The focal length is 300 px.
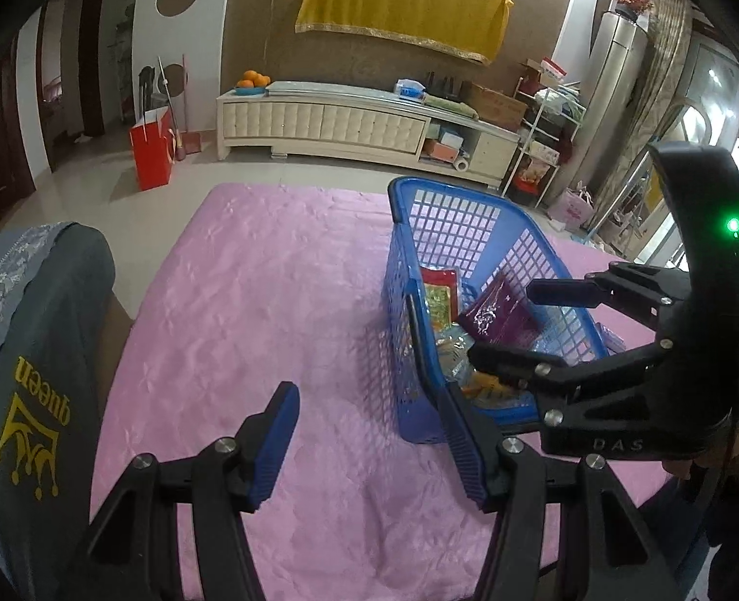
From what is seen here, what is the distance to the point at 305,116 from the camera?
128.8 centimetres

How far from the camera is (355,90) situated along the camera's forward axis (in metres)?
1.312

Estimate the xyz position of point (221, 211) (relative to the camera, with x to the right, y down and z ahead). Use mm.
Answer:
(-226, -137, 402)

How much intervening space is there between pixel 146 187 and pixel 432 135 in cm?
155.8

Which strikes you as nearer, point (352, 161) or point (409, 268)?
point (409, 268)

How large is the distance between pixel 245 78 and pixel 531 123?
5.262ft

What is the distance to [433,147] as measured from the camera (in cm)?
149.5

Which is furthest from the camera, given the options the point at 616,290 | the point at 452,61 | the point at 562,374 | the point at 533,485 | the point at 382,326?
the point at 452,61

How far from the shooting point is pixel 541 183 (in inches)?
63.16

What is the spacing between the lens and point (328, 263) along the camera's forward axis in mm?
371

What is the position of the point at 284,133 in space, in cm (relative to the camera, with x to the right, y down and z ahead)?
(-44.3, -88.0, 134.4)

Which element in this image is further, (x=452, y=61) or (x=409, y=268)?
(x=452, y=61)

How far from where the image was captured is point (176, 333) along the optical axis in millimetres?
263

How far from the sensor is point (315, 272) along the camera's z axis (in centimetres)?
35.7

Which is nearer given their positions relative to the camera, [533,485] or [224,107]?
[533,485]

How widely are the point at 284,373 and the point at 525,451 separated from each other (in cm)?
23.5

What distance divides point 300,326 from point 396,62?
1.784m

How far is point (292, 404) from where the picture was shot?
0.351 feet

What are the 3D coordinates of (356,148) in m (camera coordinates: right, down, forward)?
(-0.066, -0.816, 1.453)

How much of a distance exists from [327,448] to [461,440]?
176 mm

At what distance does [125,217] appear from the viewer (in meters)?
0.983

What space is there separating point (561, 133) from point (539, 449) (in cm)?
188.4

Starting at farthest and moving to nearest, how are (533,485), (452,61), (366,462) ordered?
1. (452,61)
2. (366,462)
3. (533,485)
